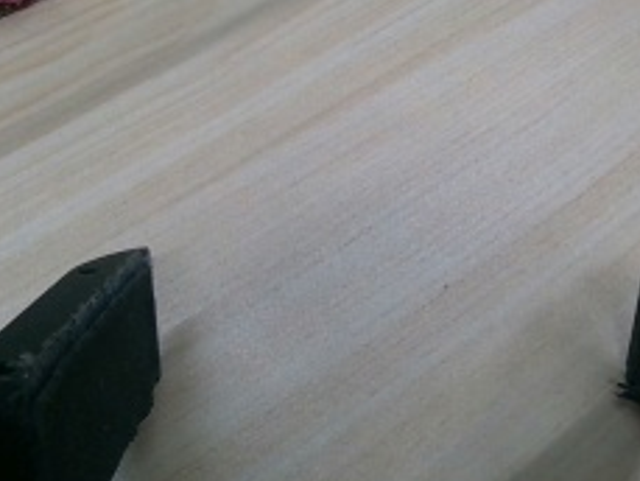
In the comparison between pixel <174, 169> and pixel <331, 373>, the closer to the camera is pixel <331, 373>.
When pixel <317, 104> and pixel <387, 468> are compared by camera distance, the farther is pixel <317, 104>.
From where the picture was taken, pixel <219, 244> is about 11.9cm away.
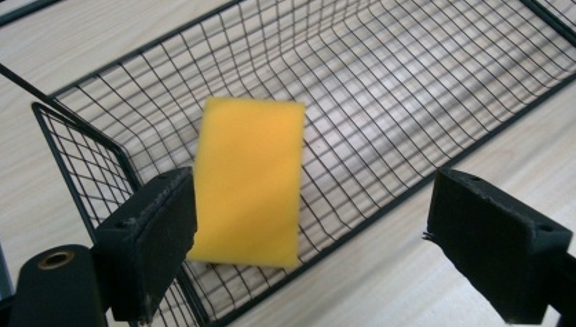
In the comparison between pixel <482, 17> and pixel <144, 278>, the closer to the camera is pixel <144, 278>.
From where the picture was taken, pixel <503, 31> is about 25.5cm away.
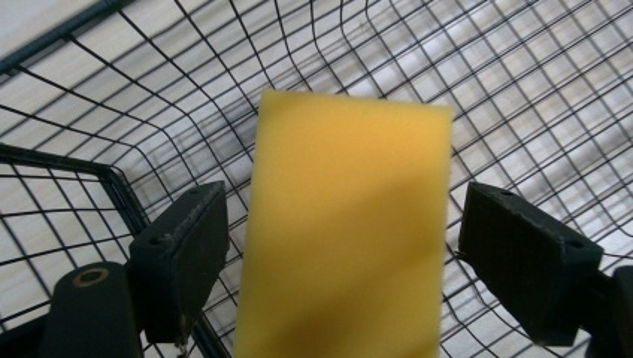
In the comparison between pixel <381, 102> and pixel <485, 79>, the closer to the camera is pixel <381, 102>.
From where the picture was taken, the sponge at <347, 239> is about 10.7cm away.
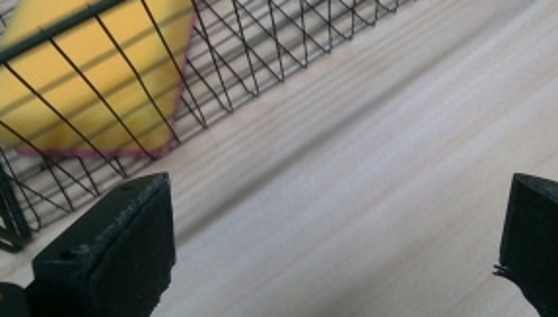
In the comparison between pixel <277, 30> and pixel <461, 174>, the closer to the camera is pixel <461, 174>.
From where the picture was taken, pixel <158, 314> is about 15.7cm away.
